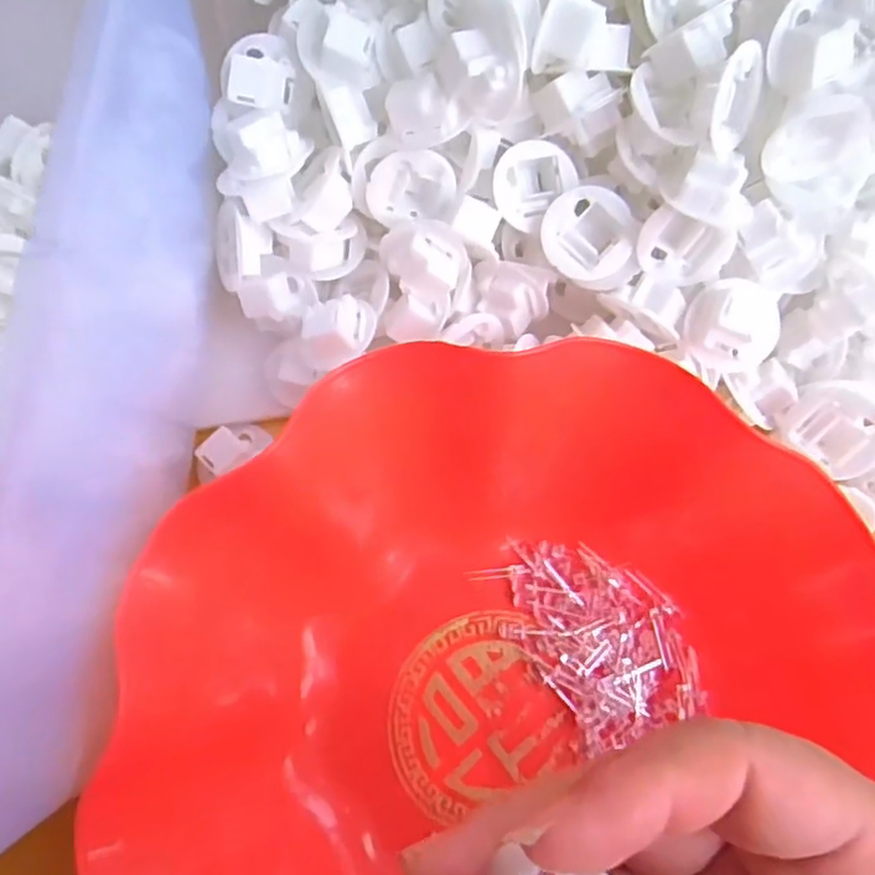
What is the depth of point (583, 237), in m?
0.260
